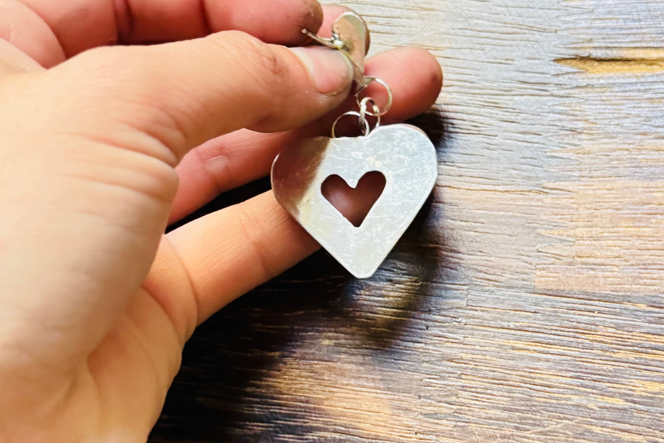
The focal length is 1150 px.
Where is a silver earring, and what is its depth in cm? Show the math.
Pixel: (354, 163)
Opposite edges: (356, 276), (358, 16)
Apparent size = √((358 - 356)² + (276 - 16)²) = 260 px
Physical size ≈ 4.4 cm
Depth = focal length · physical size / apparent size = 1150 · 4.4 / 260 = 19.5 cm
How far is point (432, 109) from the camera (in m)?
0.207
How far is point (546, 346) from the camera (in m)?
0.188
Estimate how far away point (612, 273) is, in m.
0.191
